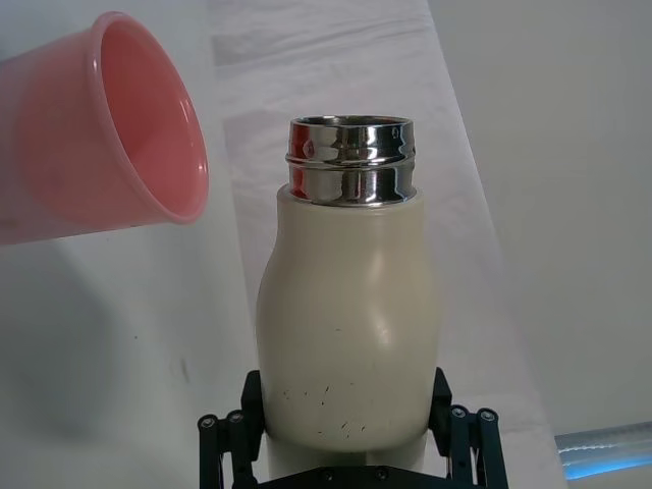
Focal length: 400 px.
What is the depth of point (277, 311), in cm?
13.3
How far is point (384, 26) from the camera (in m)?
0.576
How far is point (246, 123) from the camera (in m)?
0.571
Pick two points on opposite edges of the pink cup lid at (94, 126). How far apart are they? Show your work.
Actual size ≈ 5.8 cm
Opposite edges: (83, 30), (107, 229)
Size in the image = √((107 - 83)² + (229 - 30)²) = 200 px
